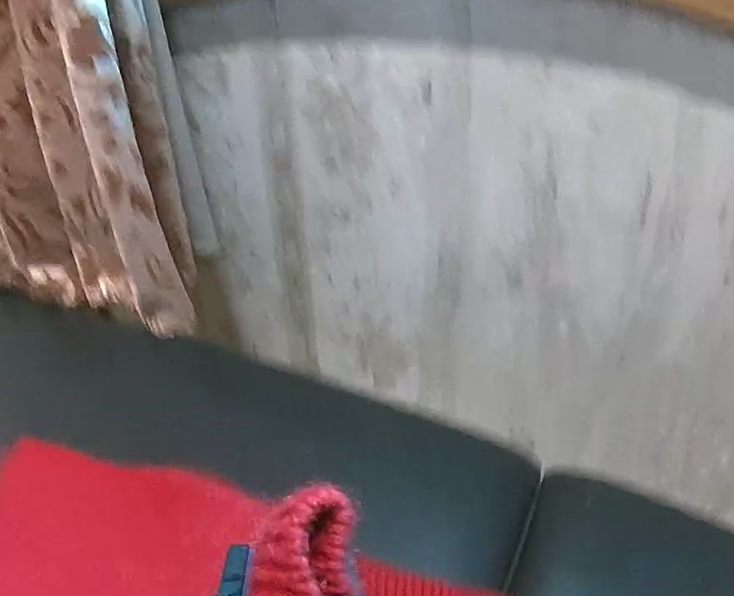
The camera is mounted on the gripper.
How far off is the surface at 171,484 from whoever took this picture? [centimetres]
28.8cm
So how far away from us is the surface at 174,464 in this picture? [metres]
0.316m
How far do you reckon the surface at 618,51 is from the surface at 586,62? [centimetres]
2.7cm
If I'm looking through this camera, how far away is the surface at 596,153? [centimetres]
34.1cm
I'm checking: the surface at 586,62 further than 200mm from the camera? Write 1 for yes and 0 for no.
1
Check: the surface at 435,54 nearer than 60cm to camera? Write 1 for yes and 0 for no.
1
